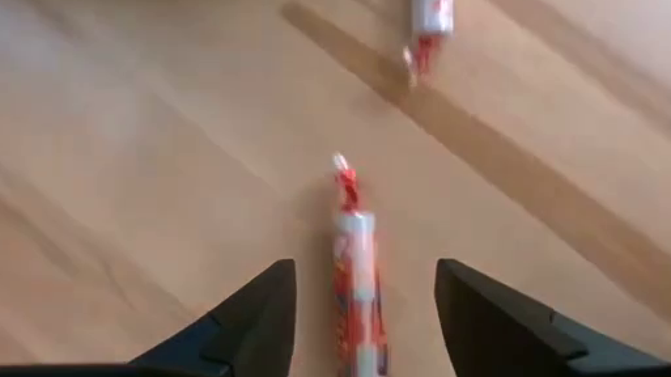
From the viewpoint, the spot at pixel x=547, y=320 is farther than the spot at pixel x=635, y=369 by approximately 25 mm.
The spot at pixel x=22, y=187 appears at a camera distance of 139 mm.
The z-distance from the camera to the spot at pixel x=25, y=64 is 142 mm.
The image puts the spot at pixel x=429, y=267 at a depth of 131 mm.
Measured from the camera, the spot at pixel x=529, y=62 is 134 mm away.
Along the camera's viewing axis, the spot at pixel x=498, y=24 is 135 mm out.
